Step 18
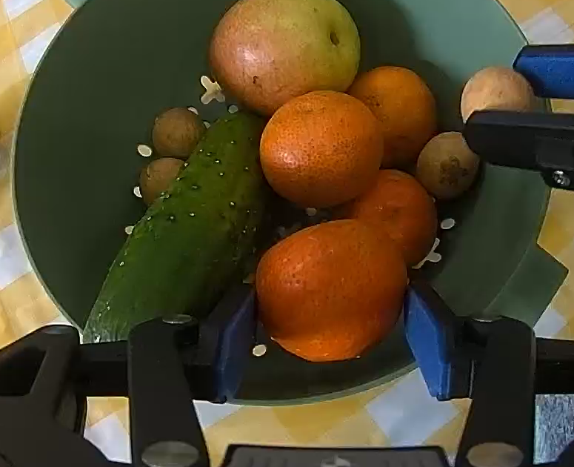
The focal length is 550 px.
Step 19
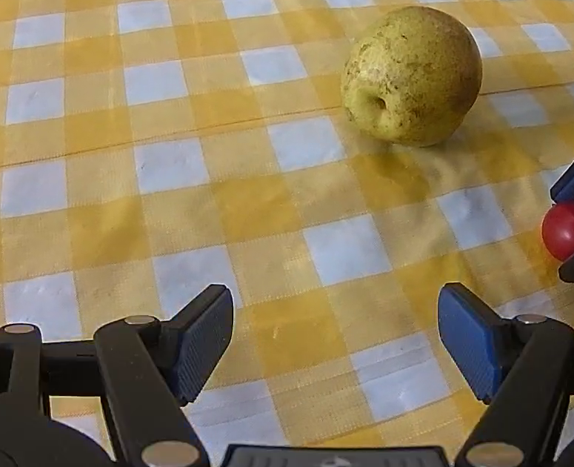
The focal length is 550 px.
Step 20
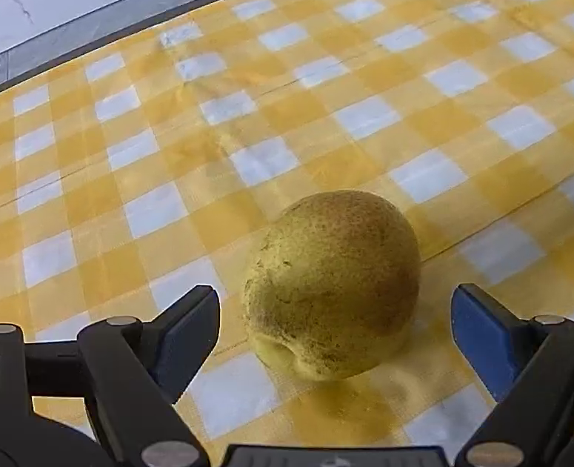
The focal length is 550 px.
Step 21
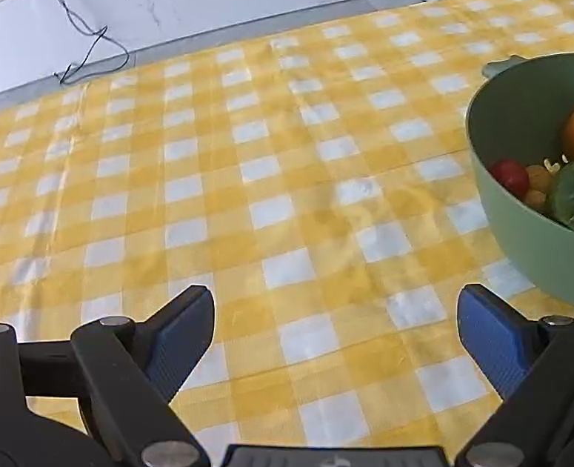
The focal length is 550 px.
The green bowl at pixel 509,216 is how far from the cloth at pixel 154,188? approximately 28.0 centimeters
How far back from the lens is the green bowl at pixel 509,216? approximately 25.0 centimeters
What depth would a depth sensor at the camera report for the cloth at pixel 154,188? approximately 43.1 centimeters
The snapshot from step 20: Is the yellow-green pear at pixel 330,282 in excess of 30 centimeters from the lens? no
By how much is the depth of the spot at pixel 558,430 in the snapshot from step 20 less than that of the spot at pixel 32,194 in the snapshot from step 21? 38.7 centimeters
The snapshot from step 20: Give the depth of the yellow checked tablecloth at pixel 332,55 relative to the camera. approximately 33.7 centimeters
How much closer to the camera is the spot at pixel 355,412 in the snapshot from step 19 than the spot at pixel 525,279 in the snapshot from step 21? 11.2 centimeters
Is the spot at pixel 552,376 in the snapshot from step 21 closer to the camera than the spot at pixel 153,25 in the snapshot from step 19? yes
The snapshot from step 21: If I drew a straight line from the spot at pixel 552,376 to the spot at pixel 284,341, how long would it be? approximately 23.2 centimeters
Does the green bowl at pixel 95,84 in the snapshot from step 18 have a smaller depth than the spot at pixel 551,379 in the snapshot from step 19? no
